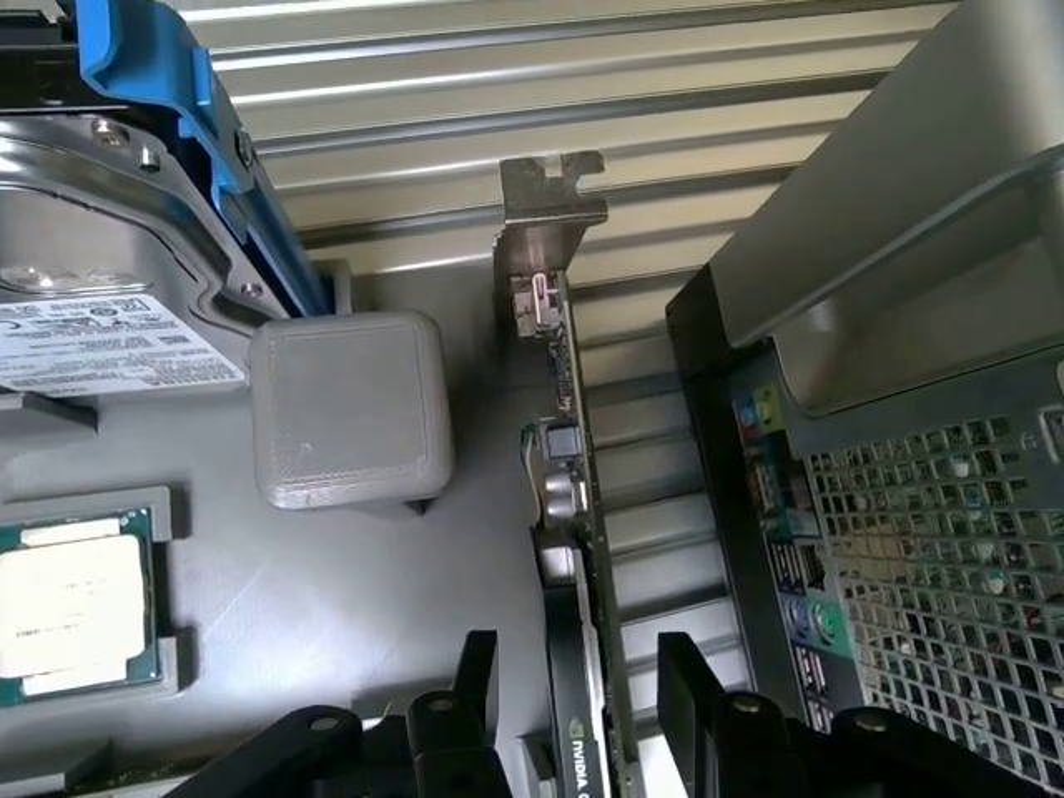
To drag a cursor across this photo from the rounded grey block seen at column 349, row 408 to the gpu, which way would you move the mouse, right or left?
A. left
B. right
B.
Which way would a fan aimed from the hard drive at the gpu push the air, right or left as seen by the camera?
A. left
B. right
B.
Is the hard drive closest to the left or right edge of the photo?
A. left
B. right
A.
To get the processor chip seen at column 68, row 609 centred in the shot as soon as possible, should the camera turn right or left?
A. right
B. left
B.
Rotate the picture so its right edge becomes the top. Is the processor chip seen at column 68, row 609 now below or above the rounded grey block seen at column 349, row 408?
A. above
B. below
B.
